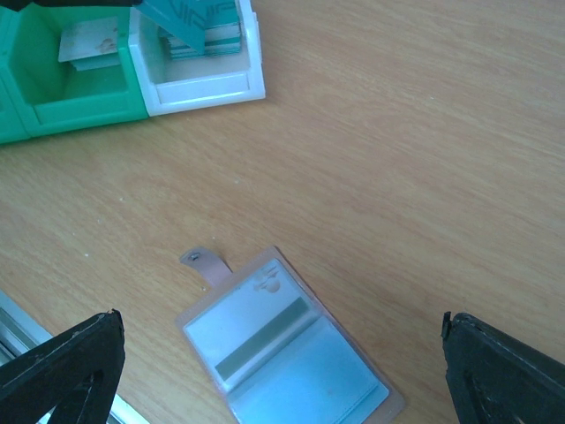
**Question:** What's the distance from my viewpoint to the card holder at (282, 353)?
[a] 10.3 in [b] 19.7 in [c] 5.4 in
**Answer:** [a] 10.3 in

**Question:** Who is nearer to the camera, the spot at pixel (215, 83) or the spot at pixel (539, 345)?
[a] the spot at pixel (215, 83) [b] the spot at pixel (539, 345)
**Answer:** [b] the spot at pixel (539, 345)

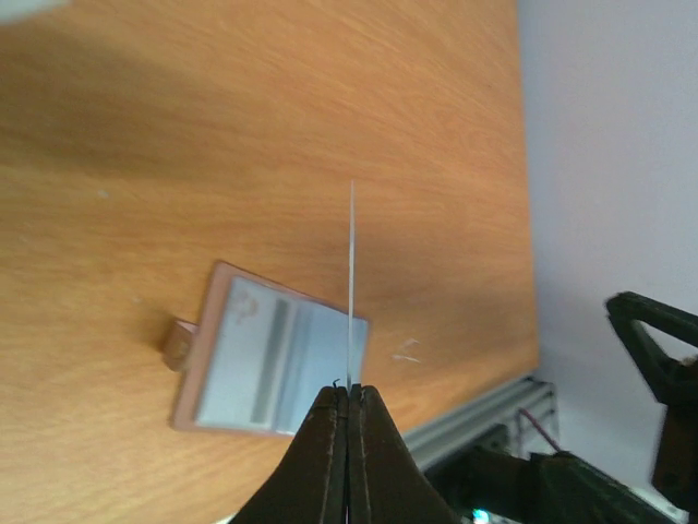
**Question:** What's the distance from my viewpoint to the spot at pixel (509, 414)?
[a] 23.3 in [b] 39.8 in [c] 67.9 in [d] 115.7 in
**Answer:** [a] 23.3 in

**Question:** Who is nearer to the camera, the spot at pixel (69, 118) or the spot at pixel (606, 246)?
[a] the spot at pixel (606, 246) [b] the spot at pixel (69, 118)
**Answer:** [b] the spot at pixel (69, 118)

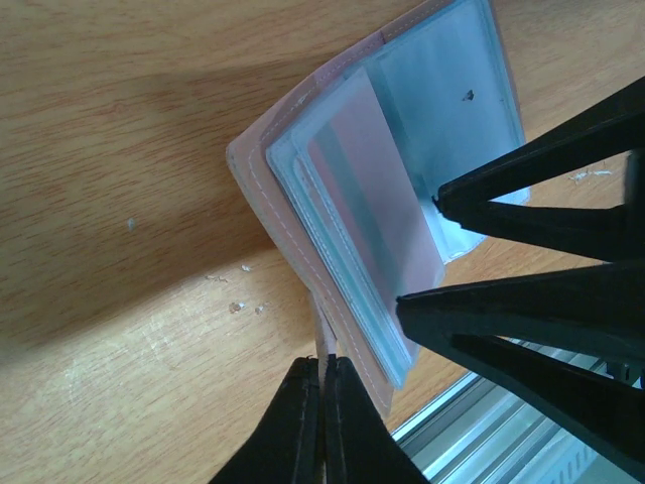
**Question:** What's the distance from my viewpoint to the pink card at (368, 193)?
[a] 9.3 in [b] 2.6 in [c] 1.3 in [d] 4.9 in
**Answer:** [d] 4.9 in

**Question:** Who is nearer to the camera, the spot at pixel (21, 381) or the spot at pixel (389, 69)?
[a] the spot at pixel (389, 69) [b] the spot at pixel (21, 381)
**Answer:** [b] the spot at pixel (21, 381)

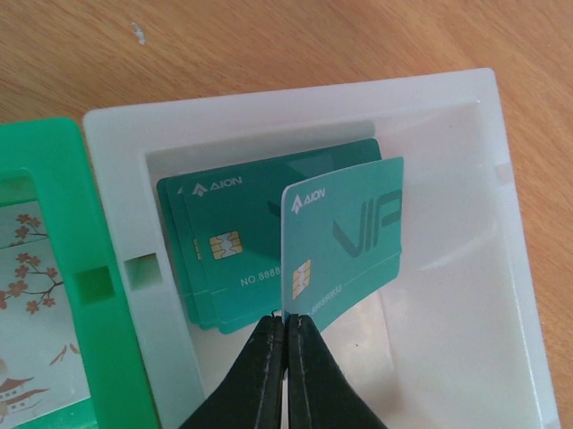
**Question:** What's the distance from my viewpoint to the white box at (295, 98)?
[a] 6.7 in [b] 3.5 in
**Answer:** [b] 3.5 in

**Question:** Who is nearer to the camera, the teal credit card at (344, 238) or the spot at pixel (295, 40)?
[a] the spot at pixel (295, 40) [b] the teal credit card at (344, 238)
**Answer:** [b] the teal credit card at (344, 238)

